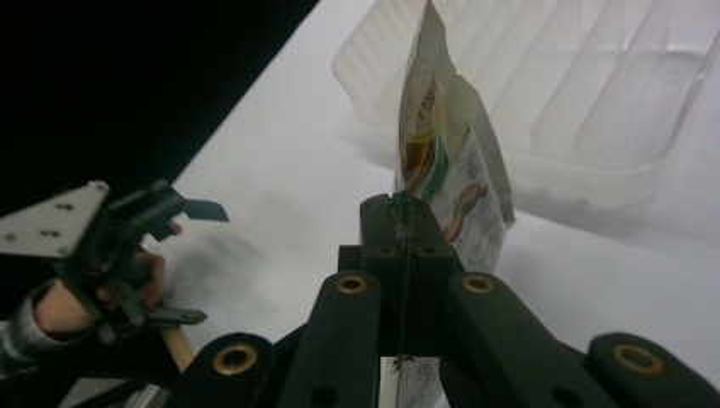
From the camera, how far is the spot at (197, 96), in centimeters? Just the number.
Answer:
68.1
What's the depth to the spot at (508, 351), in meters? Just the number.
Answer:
0.054
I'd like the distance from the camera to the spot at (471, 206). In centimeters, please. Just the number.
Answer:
14.6
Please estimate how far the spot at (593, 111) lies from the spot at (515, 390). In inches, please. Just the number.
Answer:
9.3
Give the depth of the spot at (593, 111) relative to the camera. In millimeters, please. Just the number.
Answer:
230
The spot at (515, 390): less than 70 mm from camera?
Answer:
yes
